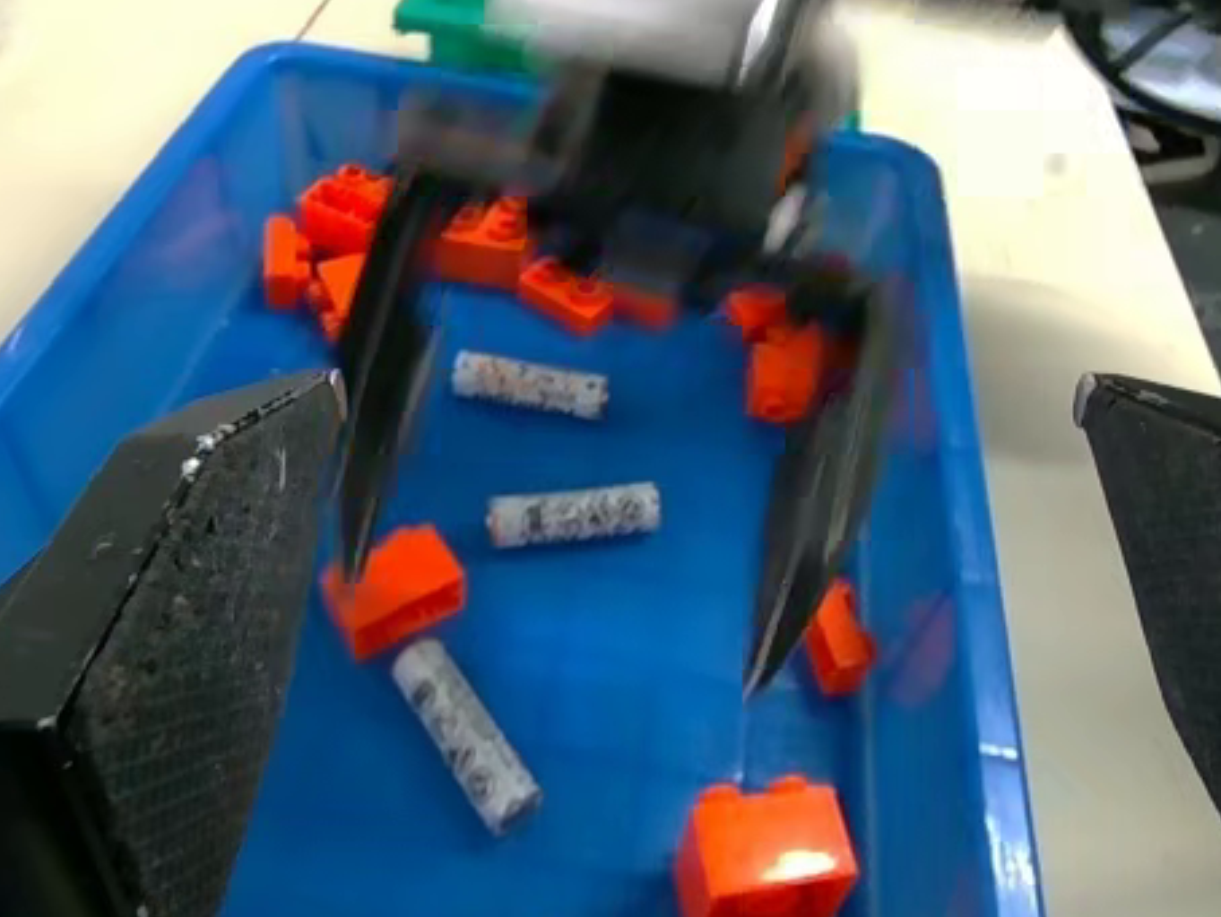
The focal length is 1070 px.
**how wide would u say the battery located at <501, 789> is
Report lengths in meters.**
0.014 meters

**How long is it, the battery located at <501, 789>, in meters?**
0.046 meters

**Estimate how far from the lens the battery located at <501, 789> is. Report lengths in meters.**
0.231 meters

